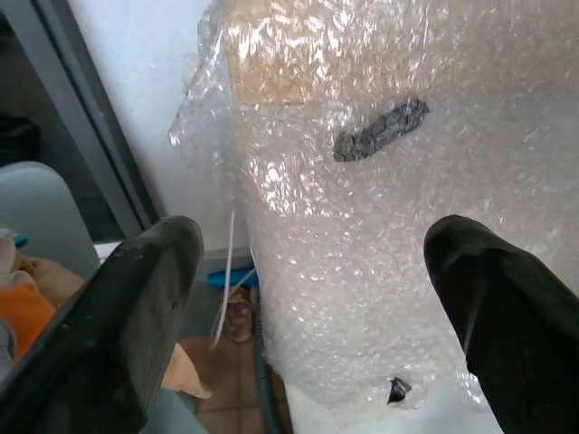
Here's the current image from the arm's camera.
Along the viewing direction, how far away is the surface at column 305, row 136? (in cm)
22.0
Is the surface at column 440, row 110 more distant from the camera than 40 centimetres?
No
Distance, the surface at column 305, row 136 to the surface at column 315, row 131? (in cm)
0.7
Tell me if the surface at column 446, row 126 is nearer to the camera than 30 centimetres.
Yes
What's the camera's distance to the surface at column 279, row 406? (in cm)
84.8
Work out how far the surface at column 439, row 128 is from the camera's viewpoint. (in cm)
21.2
